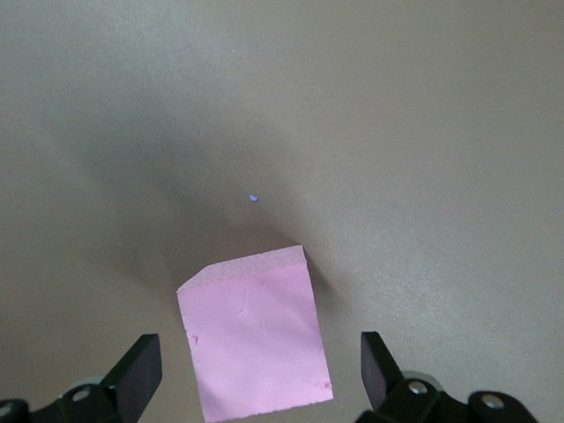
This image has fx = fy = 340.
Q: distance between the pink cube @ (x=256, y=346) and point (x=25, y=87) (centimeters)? Best guess: 21.3 centimeters.
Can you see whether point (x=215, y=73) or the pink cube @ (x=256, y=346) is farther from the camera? Point (x=215, y=73), it's more distant.
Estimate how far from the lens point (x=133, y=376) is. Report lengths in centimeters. 12.1 centimeters or so.
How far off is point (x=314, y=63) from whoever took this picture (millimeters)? I'd estimate 208 millimeters.
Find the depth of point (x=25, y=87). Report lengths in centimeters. About 21.2 centimeters from the camera.
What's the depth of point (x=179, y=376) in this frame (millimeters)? Looks like 212 millimeters.
